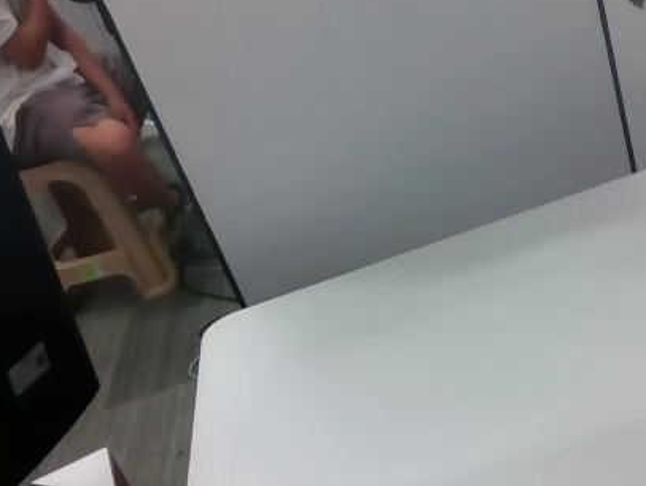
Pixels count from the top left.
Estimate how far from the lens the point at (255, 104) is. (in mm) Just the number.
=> 839
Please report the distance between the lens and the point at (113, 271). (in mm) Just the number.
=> 2520
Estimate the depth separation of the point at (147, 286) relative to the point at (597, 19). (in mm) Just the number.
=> 1694
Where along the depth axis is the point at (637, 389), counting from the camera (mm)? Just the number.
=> 558
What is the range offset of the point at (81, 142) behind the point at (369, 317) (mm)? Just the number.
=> 1585
